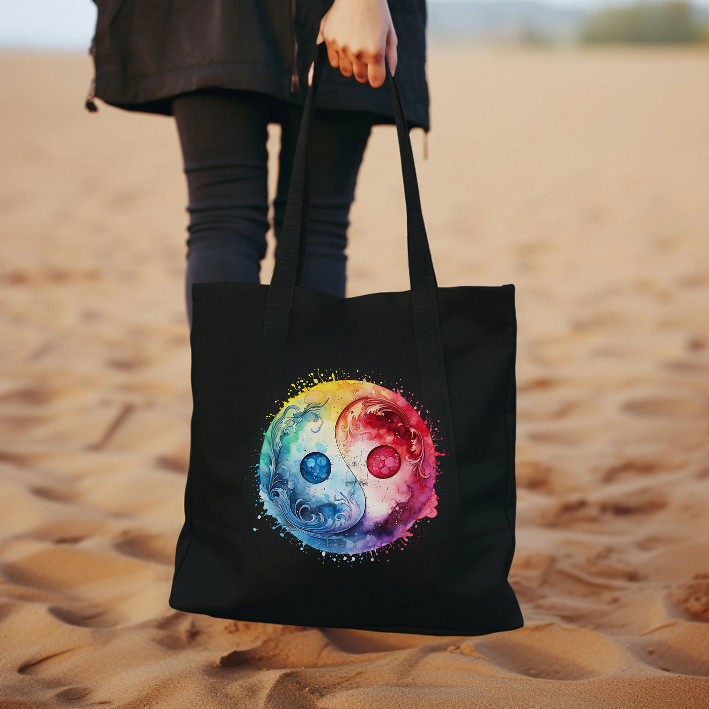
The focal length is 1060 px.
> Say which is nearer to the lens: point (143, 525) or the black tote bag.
black tote bag
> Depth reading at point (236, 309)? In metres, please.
1.22
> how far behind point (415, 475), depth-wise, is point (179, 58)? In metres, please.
0.19
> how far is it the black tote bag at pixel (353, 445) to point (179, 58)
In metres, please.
0.57
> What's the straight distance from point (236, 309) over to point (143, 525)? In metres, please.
0.48
